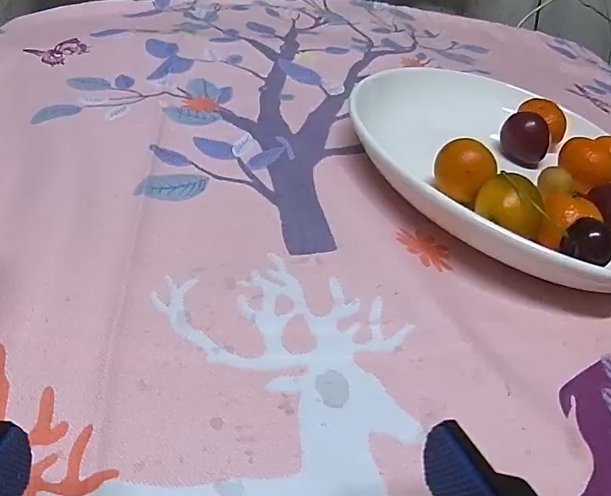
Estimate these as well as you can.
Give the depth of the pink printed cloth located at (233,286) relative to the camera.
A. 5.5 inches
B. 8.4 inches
B

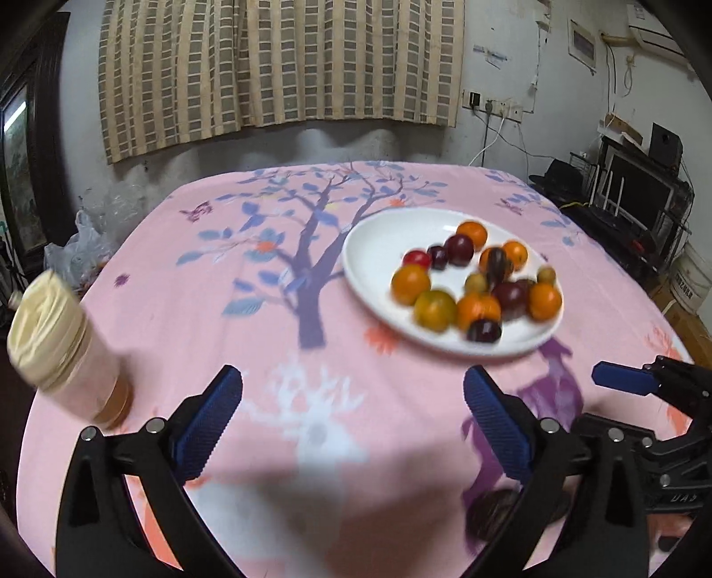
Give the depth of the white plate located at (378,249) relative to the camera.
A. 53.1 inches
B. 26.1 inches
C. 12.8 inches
C

